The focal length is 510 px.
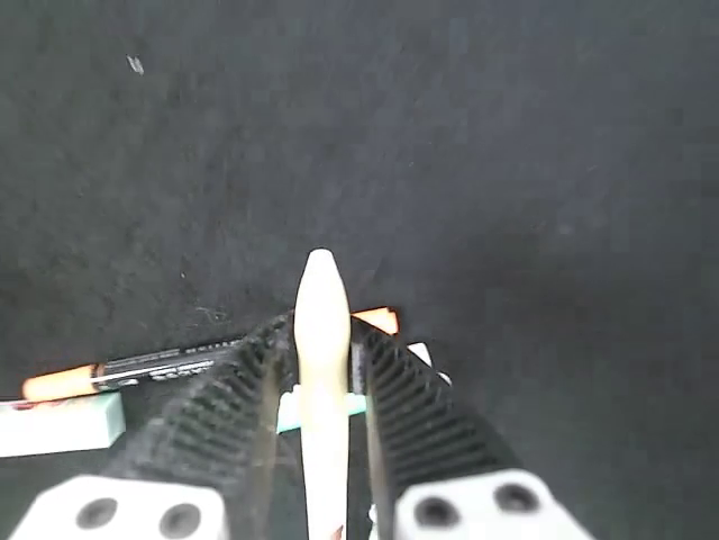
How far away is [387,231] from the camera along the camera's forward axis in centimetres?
18.7

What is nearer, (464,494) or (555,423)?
(464,494)

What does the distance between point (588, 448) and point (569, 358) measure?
0.126ft

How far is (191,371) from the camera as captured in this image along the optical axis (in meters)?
0.187

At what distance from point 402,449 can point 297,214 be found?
0.366 feet

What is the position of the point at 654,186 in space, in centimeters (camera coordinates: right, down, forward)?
(10.7, -2.8, 18.2)

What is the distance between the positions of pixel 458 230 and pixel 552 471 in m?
0.104

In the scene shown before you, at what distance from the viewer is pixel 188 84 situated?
0.582ft

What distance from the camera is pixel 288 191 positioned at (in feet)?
0.606

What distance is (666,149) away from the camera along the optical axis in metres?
0.180

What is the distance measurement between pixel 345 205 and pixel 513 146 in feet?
0.207

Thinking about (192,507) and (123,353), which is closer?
(192,507)

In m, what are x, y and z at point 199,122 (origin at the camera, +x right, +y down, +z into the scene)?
(-0.054, -0.050, 0.180)

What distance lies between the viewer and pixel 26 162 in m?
0.182

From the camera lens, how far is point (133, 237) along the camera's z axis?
18.8 centimetres

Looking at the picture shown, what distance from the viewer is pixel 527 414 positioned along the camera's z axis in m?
0.199

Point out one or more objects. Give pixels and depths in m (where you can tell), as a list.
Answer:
- cream pen-like stick [320, 293]
- white eraser [62, 422]: 0.180 m
